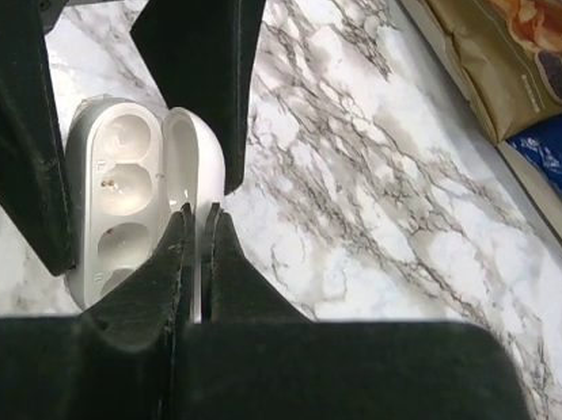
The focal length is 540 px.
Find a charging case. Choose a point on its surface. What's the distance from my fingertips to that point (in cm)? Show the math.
Where the fingertips would meet: pixel (204, 223), depth ≈ 14.9 cm
Charging case: pixel (136, 170), depth ≈ 15.4 cm
Forward = object depth - fingertip depth = 15.4 - 14.9 = 0.5 cm
Right of the fingertips ≈ -2.0 cm
Down from the fingertips ≈ -1.5 cm
Distance = √(forward² + right² + down²) = √(0.5² + (-2.0)² + (-1.5)²) = 2.5 cm
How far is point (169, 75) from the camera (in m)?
0.188
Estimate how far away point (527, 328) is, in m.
0.447
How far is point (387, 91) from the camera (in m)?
0.483
